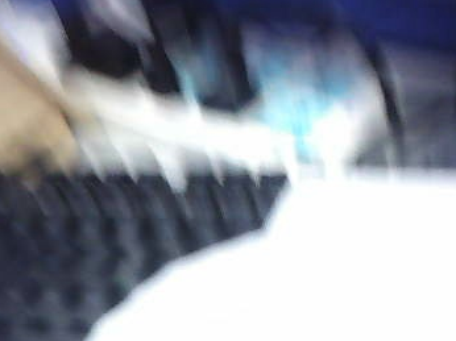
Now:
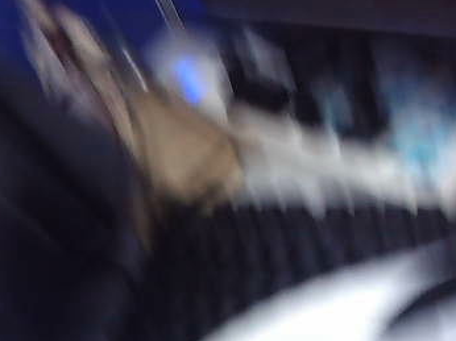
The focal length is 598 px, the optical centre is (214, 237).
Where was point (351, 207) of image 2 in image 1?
[219, 175]
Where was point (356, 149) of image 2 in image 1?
[221, 120]
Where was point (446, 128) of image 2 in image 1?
[322, 96]
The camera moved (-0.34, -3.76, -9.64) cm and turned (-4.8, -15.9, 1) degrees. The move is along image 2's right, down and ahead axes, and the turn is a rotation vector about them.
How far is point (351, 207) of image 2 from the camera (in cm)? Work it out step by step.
Same point in image 1: (219, 175)
Lens distortion: small
Without the rotation = (219, 175) rotated by (4.8, 15.9, -1) degrees = (389, 118)
Shift in y = 118 - 207 = -89 px
Pixels from centre = 118 - 237 = -119 px
Depth = (focal length × move down - pixels from centre × move ahead) / shift = (598 × (-3.76) - (-119) × (-9.64)) / (-89) = (-2248.48 - 1147.16) / (-89) = -3395.64 / (-89) = 38.2 cm
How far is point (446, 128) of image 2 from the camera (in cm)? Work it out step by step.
Same point in image 1: (322, 96)
Lens distortion: small
Without the rotation = (322, 96) rotated by (4.8, 15.9, -1) degrees = (510, 21)
Shift in y = 21 - 128 = -107 px
Pixels from centre = 21 - 237 = -216 px
Depth = (focal length × move down - pixels from centre × move ahead) / shift = (598 × (-3.76) - (-216) × (-9.64)) / (-107) = (-2248.48 - 2082.24) / (-107) = -4330.72 / (-107) = 40.5 cm
